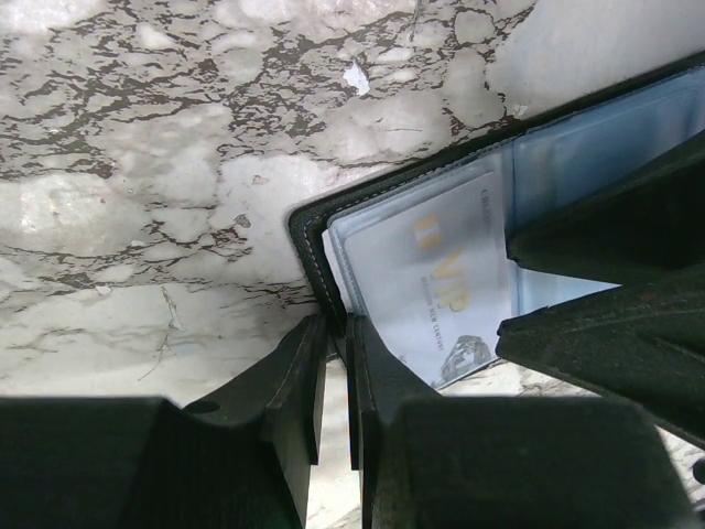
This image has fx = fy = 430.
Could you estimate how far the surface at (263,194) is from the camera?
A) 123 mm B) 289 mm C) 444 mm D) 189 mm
A
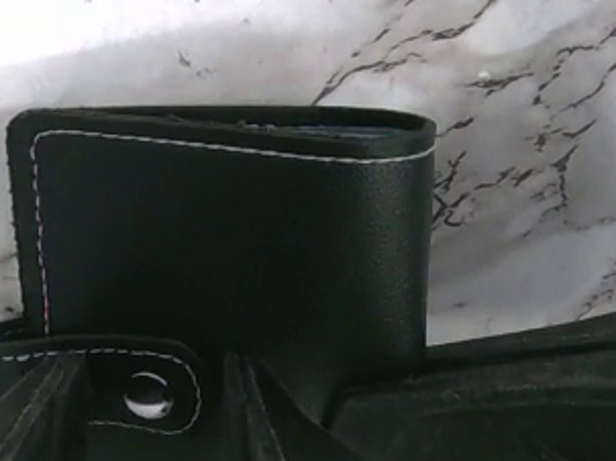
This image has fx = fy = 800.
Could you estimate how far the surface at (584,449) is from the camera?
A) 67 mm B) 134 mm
B
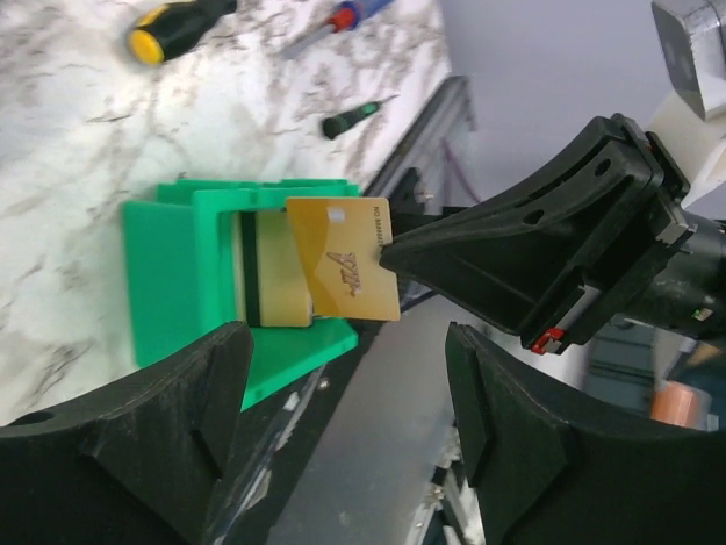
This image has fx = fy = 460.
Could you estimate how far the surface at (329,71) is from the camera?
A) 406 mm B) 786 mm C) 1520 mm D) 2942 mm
A
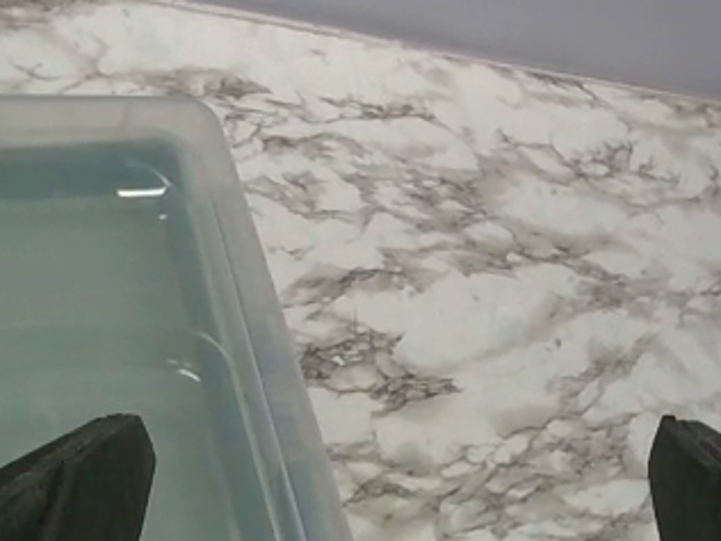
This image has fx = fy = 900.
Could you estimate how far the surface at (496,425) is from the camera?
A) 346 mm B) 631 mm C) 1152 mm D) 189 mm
B
